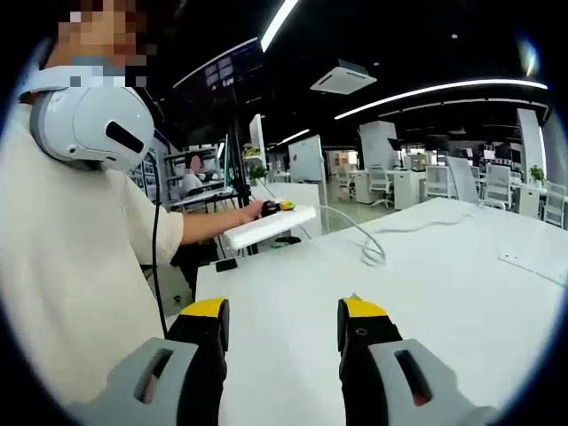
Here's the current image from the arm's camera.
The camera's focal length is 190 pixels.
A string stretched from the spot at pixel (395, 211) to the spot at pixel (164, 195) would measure 4.90 m.
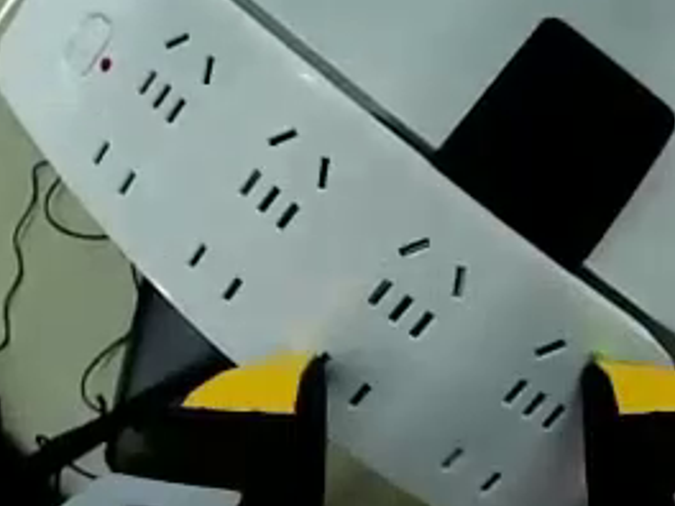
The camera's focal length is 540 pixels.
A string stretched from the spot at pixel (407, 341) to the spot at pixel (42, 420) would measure 1.22 m.
